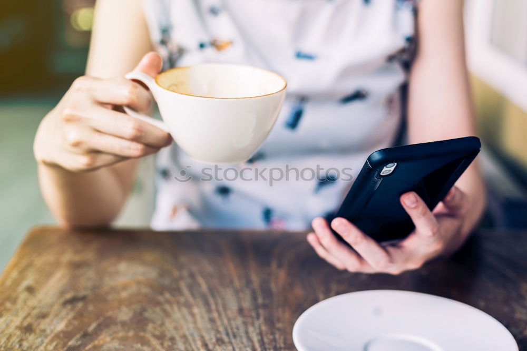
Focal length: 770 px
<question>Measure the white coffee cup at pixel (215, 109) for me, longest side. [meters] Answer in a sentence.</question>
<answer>I make the white coffee cup at pixel (215, 109) about 0.109m.</answer>
